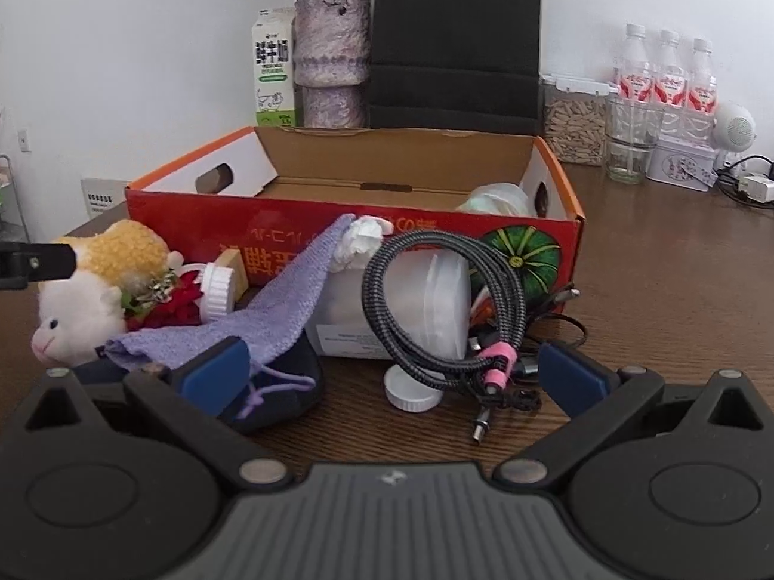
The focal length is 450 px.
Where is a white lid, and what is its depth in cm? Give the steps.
Position in the image: (406, 393)
Edge pixels: (383, 378), (432, 408)
Size in pixels = √((432 - 383)² + (408 - 378)²) = 57 px
True size ≈ 2.9 cm
Distance from the camera = focal length · true size / size in pixels = 450 · 2.9 / 57 = 22.9 cm
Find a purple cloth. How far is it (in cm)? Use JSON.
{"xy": [293, 309], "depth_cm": 20.3}
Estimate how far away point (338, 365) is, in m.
0.241
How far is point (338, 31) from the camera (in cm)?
63.3
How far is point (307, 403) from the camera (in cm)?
19.8
